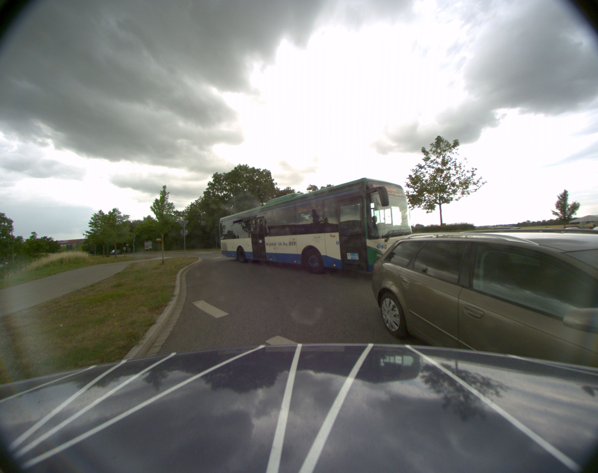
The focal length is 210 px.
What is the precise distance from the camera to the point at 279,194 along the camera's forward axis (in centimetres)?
4442

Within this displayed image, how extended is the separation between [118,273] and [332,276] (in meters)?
11.8

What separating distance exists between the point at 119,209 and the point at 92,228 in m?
6.86

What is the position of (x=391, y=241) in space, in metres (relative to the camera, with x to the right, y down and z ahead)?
(2.69, 0.06, 6.20)

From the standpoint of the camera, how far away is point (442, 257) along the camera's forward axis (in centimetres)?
230

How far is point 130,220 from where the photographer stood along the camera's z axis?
25912 millimetres

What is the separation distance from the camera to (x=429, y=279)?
265cm

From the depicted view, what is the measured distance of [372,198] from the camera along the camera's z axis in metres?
5.52

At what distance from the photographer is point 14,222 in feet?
69.3

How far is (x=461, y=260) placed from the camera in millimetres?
2035

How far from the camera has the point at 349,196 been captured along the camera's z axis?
6090mm

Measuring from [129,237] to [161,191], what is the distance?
17.9 m

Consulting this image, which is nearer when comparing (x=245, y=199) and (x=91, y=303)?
(x=91, y=303)

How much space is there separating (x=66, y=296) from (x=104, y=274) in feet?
18.8

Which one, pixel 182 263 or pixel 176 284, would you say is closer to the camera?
pixel 176 284

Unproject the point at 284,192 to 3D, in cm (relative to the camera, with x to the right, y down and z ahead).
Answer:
(-353, -1035, 4642)

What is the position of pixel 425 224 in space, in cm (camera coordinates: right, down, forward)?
(1108, -123, 1859)

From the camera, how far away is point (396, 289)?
2.72 m

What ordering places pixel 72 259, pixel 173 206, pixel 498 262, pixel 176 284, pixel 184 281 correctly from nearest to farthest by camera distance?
pixel 498 262
pixel 176 284
pixel 184 281
pixel 173 206
pixel 72 259

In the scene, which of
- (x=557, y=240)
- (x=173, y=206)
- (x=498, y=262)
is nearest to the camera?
(x=498, y=262)

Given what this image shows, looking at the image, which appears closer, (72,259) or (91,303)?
(91,303)

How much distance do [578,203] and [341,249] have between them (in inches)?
1382

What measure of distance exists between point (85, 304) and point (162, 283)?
2.23 meters
